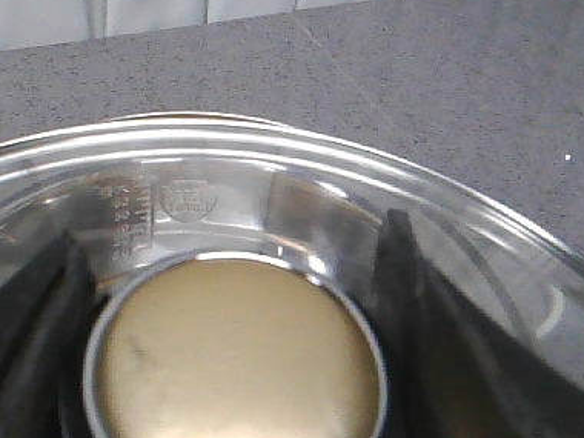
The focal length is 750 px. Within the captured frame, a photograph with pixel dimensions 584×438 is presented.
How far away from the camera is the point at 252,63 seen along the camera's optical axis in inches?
24.87

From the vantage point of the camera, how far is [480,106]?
0.63 metres

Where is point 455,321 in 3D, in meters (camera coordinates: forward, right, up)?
(0.096, 0.020, -0.012)

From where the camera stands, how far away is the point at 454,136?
23.41 inches

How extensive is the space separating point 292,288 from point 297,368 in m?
0.01

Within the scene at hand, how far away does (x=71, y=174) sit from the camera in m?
0.18

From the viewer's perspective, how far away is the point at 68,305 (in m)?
0.10

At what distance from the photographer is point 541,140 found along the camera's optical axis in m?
0.60

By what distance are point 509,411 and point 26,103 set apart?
0.53 meters

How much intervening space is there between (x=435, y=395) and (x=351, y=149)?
10.0cm

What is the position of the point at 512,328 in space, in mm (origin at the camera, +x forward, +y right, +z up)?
(167, 46, -22)

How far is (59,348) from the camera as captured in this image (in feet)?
0.32

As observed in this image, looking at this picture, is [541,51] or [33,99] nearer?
[33,99]

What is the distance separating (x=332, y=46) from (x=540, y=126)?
18.8cm

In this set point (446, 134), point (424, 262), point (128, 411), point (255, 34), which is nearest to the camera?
point (128, 411)

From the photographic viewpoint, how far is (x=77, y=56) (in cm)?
60.5

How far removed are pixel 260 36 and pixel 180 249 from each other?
51.8 centimetres

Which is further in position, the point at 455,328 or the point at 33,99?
the point at 33,99

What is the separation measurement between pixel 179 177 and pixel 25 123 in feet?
1.29

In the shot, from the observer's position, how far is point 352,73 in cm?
64.2

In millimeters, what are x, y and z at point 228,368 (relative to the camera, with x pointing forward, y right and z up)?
(98, -8, -19)

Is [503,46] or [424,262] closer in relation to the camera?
[424,262]

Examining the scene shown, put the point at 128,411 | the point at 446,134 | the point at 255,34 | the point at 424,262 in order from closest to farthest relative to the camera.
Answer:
the point at 128,411
the point at 424,262
the point at 446,134
the point at 255,34
